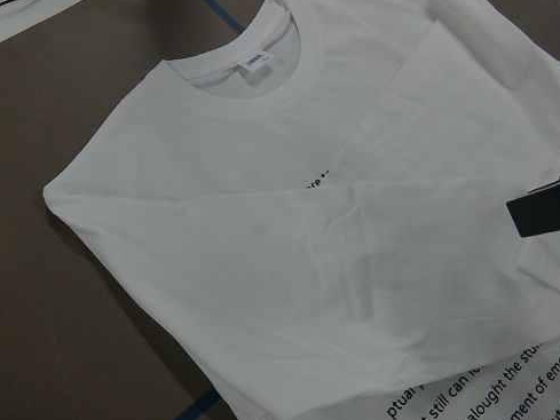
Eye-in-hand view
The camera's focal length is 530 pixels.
- What's the camera's distance to the spot at 424,50? [cm] A rough figure will do. Answer in a sentence.
- As far as I can tell, the spot at 424,50 is 58 cm from the camera.
- What's the camera's distance to the spot at 25,6? [cm] A rough figure will do. Answer in a sentence.
- As far as I can tell, the spot at 25,6 is 69 cm from the camera.
- What's the camera's distance to the spot at 460,223? [cm] A rough figure will do. Answer in a sentence.
- As far as I can tell, the spot at 460,223 is 48 cm from the camera.
- What's the camera's distance to the spot at 307,272? [cm] A rough figure will do. Answer in a sentence.
- As far as I can tell, the spot at 307,272 is 44 cm from the camera.
